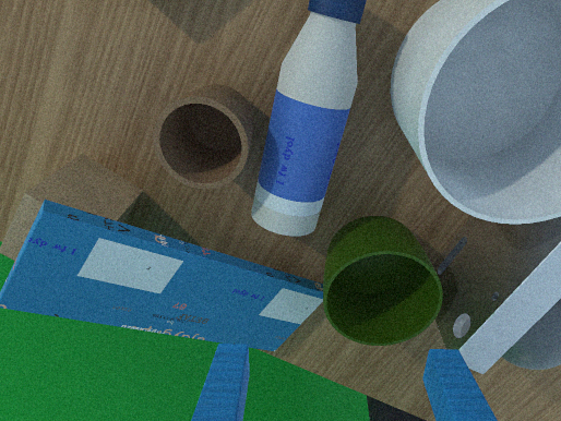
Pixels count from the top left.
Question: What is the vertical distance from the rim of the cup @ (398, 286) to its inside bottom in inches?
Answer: 2.1 inches

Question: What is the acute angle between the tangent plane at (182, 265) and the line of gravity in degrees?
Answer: 66 degrees

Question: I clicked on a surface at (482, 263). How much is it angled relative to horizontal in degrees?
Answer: 90 degrees

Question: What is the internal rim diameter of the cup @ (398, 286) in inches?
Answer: 2.9 inches

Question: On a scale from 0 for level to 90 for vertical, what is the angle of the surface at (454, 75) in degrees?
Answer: 0 degrees

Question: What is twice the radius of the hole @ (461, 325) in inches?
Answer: 0.6 inches

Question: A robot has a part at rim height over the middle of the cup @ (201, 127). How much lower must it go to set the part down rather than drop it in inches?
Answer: 2.1 inches

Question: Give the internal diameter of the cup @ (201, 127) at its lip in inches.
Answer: 1.8 inches

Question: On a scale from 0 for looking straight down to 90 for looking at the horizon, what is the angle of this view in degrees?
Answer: 26 degrees

